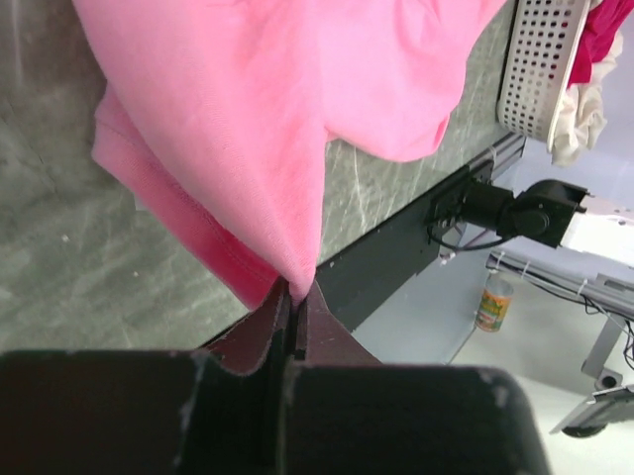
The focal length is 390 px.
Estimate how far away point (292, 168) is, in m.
0.17
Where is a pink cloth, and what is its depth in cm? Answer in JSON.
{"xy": [205, 175], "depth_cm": 14.3}
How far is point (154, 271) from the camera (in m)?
0.23
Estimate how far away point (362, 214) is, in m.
0.39
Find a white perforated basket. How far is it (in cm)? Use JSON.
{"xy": [549, 25], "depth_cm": 46.4}
